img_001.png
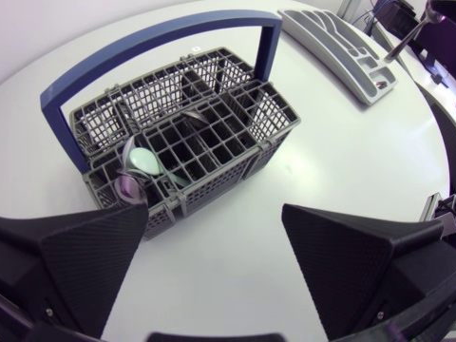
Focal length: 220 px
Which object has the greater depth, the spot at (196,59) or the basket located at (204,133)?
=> the spot at (196,59)
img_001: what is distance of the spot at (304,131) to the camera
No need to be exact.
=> around 37 cm
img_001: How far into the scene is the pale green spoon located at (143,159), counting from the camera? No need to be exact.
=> around 17 cm
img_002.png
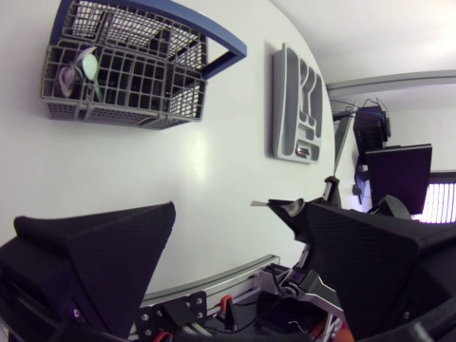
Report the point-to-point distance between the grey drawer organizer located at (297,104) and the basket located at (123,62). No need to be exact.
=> around 54 cm
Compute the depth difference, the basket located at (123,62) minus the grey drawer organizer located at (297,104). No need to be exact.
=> around -41 cm
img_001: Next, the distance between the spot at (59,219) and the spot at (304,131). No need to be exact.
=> around 38 cm
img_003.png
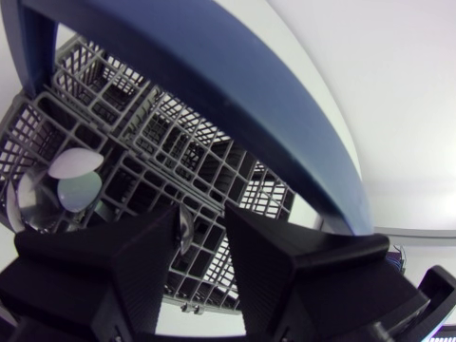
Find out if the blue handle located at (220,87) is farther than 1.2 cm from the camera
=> yes
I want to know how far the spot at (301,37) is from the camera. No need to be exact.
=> around 47 cm
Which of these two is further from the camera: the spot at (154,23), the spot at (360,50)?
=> the spot at (360,50)
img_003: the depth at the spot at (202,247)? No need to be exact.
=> around 13 cm
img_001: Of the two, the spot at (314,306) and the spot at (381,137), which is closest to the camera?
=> the spot at (314,306)
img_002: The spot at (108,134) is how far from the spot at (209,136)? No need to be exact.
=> around 21 cm
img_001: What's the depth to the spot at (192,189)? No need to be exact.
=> around 18 cm
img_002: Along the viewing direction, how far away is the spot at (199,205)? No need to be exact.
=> around 44 cm
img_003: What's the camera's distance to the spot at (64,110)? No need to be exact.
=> around 8 cm
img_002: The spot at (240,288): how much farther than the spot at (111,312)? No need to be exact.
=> around 42 cm
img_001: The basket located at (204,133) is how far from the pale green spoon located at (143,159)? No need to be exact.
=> around 6 cm
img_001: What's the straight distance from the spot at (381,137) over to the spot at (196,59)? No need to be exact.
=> around 44 cm
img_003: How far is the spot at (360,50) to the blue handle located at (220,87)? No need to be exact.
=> around 60 cm
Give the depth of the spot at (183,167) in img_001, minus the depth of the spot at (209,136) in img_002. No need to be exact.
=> -27 cm
